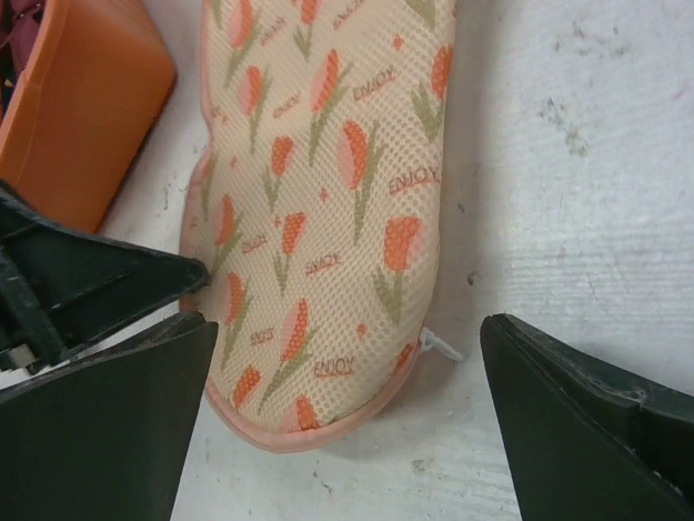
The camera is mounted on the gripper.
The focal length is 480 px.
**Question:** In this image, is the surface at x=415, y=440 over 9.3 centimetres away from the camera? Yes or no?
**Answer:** yes

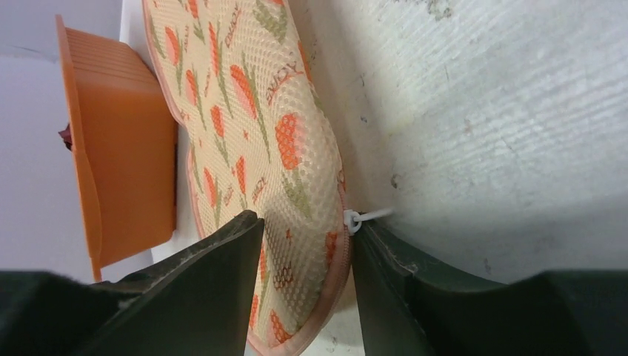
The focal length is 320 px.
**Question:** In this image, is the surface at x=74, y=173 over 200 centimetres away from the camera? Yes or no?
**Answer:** no

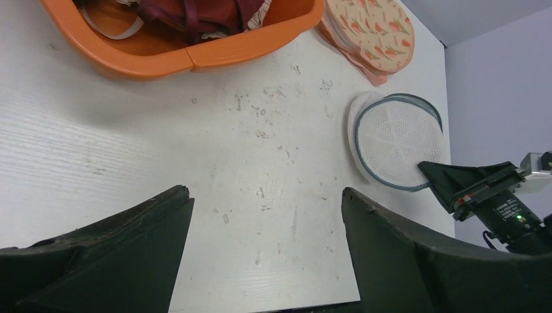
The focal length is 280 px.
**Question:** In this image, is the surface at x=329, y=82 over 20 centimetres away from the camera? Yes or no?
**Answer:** yes

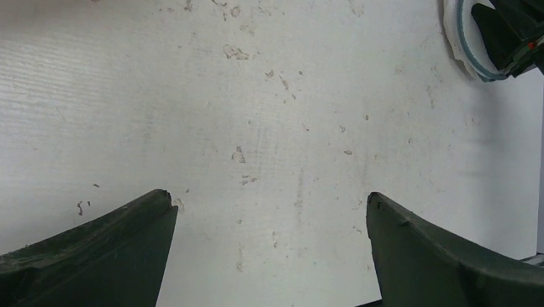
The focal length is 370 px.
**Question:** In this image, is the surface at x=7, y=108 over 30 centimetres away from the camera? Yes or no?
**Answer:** no

